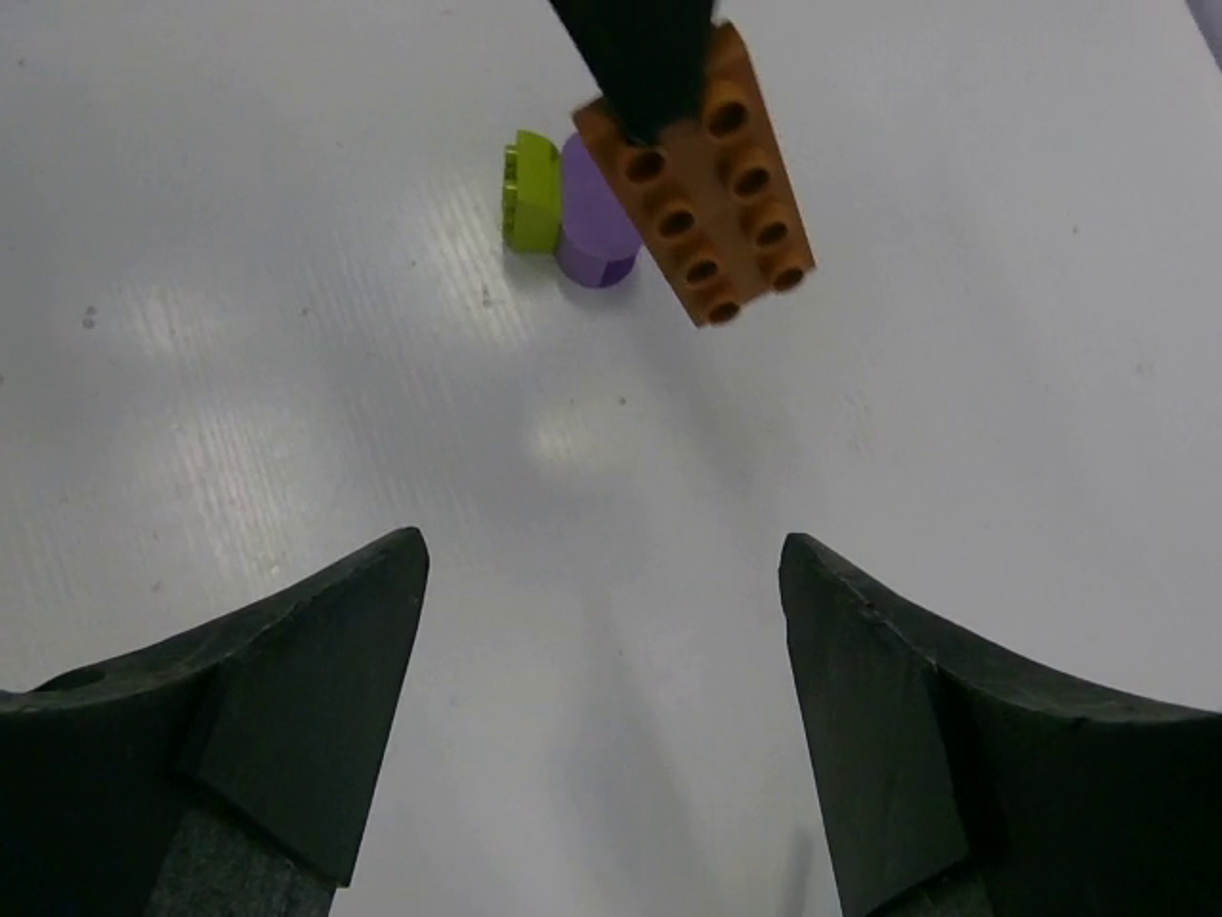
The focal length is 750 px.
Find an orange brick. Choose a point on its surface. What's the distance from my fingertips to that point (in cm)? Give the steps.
Where the fingertips would meet: pixel (599, 548), depth ≈ 14.9 cm
Orange brick: pixel (707, 195), depth ≈ 14.4 cm
Forward = object depth − fingertip depth = 14.4 − 14.9 = -0.5 cm
Right of the fingertips ≈ 2.1 cm
Down from the fingertips ≈ -6.8 cm
Total distance = √(forward² + right² + down²) = √((-0.5)² + 2.1² + (-6.8)²) = 7.1 cm
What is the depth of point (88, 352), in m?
0.300
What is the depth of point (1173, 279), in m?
0.401
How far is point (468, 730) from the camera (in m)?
0.300
